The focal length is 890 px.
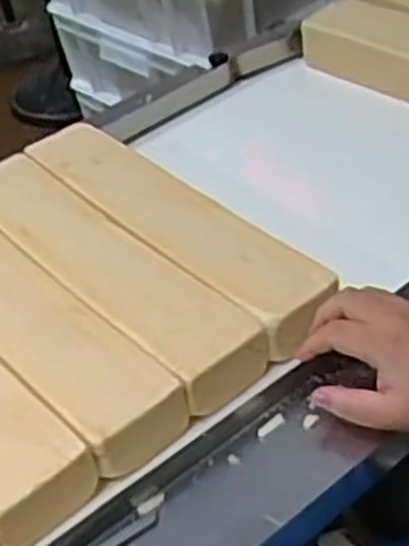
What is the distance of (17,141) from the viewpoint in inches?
100.51

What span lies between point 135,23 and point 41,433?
0.82 m

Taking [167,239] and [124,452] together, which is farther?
[167,239]

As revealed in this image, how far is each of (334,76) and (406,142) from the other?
138 millimetres

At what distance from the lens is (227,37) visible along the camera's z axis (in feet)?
4.04

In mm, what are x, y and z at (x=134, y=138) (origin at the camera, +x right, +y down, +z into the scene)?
(-75, -145, 963)

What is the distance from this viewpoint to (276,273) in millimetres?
691

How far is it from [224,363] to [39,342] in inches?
5.69

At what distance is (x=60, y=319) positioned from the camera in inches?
27.51

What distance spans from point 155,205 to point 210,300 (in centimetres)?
14.0

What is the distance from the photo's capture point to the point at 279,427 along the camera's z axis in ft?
2.08

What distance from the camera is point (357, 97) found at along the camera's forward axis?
97.2 centimetres

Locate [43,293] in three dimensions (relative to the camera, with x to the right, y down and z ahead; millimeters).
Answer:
(-128, 16, 722)

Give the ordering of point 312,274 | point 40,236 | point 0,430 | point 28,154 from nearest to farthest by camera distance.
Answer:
1. point 0,430
2. point 312,274
3. point 40,236
4. point 28,154

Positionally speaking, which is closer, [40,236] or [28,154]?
[40,236]

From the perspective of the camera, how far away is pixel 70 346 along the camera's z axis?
674 millimetres

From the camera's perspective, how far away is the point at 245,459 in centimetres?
61.8

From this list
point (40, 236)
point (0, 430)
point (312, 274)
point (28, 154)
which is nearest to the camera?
point (0, 430)

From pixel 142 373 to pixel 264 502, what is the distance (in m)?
0.13

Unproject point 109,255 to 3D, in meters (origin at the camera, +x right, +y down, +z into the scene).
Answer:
(-0.079, -0.014, 0.746)

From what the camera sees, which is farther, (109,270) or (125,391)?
(109,270)

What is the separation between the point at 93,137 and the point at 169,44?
423 millimetres

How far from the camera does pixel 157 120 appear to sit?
0.97m
